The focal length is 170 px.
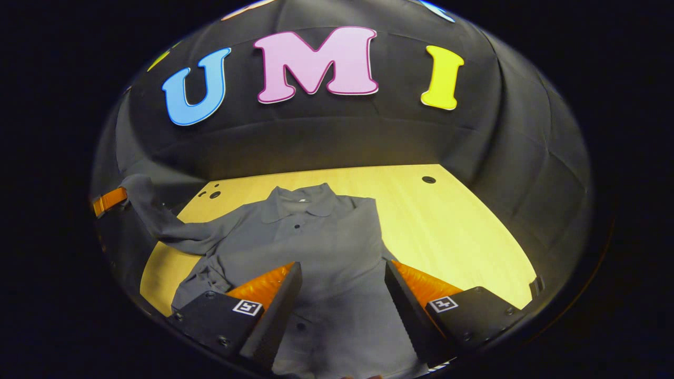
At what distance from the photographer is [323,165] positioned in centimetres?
65.4

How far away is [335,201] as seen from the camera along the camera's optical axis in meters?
0.482

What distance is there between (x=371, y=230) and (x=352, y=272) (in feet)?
0.401

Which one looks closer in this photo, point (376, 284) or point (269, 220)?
point (376, 284)

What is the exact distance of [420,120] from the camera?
0.505 meters

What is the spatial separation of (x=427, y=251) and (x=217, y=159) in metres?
0.790

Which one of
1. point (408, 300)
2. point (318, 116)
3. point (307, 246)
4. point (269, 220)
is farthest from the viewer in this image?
point (318, 116)

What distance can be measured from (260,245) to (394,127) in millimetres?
580

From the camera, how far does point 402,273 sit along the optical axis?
11.2 centimetres

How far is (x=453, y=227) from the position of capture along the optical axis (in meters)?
0.355

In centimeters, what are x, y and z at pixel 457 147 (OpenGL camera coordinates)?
(54.1, 23.8, -59.6)

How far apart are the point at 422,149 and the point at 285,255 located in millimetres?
647

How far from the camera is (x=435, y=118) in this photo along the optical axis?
49.6 centimetres

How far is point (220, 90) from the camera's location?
33.6cm

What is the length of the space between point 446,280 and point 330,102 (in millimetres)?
590

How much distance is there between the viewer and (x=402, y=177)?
1.968ft

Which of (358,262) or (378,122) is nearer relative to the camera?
(358,262)

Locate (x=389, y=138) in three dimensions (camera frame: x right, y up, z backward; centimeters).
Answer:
(19.2, 23.1, -57.2)

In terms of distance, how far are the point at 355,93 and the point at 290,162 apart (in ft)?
1.213

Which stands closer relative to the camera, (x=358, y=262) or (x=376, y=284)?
(x=376, y=284)

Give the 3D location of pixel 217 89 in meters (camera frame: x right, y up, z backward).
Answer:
(-0.383, 0.377, -0.329)

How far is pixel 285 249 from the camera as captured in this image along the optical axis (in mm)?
341

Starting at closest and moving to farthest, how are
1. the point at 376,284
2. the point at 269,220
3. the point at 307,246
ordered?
the point at 376,284
the point at 307,246
the point at 269,220
